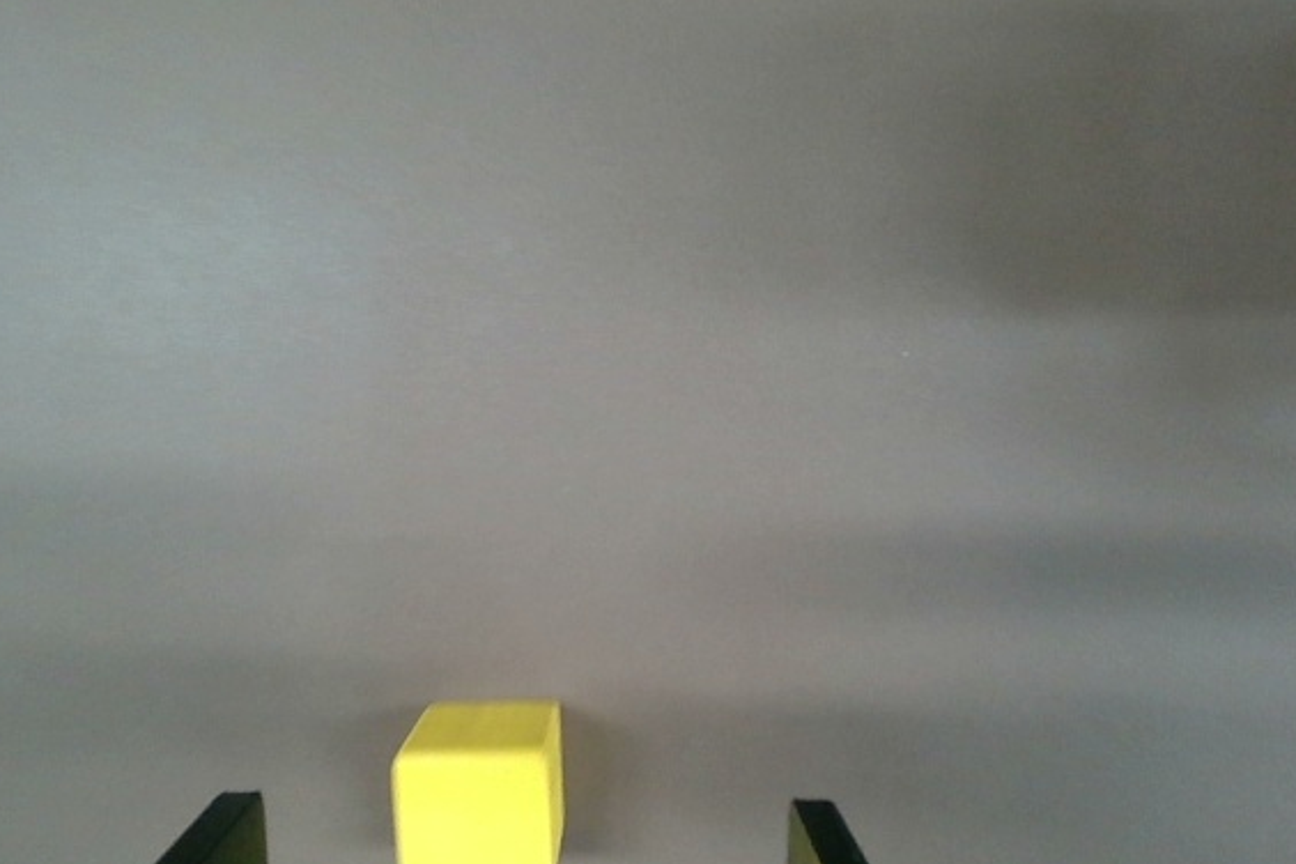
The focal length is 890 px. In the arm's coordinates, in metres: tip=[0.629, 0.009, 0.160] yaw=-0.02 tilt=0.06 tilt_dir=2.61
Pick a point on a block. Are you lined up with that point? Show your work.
Block: at (479, 768)
Spot straight below the gripper: (583, 622)
Gap right in the picture: about -0.031 m
Gap up in the picture: about -0.036 m
Picture right, in the arm's axes = (cos(yaw), sin(yaw)) = (cos(-0.02), sin(-0.02)) = (1.000, -0.020)
Picture up, in the arm's axes = (-sin(yaw), cos(yaw)) = (0.020, 1.000)
Move = gap right * picture right + gap up * picture up = -0.031 * (1.000, -0.020) + (-0.036) * (0.020, 1.000) = (-0.032, -0.035) m
New position = tip + move = (0.629, 0.009) + (-0.032, -0.035) = (0.597, -0.026) m
Distance to move = sqrt((-0.032)^2 + (-0.035)^2) = 0.047 m
Lined up (within 0.02 m)? 0.047 >= 0.02, so no
